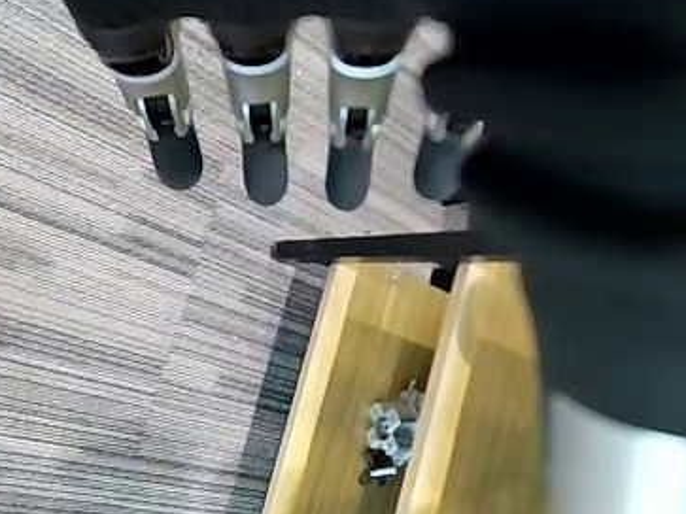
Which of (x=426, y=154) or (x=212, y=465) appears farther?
(x=212, y=465)

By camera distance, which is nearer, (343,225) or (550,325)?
(550,325)

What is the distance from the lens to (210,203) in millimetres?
707

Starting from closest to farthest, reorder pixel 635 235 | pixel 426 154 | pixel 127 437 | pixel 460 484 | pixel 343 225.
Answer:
pixel 635 235 → pixel 426 154 → pixel 460 484 → pixel 127 437 → pixel 343 225

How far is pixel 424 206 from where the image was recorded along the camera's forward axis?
93.0 cm

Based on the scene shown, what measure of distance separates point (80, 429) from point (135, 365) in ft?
0.276

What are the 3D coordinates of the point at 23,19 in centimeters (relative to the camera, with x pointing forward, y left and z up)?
(58.5, 30.7, 22.7)

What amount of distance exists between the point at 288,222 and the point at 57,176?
276 millimetres

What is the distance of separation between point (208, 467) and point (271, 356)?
153 mm

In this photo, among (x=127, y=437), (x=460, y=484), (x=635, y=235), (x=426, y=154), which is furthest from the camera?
(x=127, y=437)

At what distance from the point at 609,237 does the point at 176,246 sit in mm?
661

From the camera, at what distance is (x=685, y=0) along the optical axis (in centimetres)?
4.8

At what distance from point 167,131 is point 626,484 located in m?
0.135

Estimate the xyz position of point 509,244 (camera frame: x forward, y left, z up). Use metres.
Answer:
(0.070, -0.020, 0.001)

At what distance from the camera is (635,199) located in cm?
5.6

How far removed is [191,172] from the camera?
0.573 feet

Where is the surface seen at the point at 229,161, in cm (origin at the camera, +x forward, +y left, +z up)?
(72.0, 13.7, 11.3)

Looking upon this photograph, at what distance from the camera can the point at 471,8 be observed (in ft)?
0.201

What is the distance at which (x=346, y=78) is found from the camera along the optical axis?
146 millimetres

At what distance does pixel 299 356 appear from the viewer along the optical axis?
2.587ft

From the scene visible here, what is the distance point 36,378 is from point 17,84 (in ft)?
0.950

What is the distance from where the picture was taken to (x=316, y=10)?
3.43 inches

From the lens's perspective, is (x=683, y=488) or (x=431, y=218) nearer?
(x=683, y=488)
